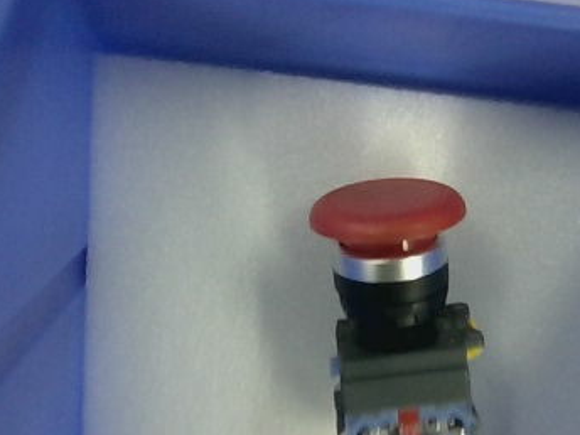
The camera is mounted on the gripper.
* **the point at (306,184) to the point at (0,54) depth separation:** 6.0 centimeters
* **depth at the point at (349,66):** 21.7 centimeters
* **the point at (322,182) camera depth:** 22.9 centimeters
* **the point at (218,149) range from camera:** 23.0 centimeters
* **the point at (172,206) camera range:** 23.4 centimeters
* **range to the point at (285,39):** 20.5 centimeters
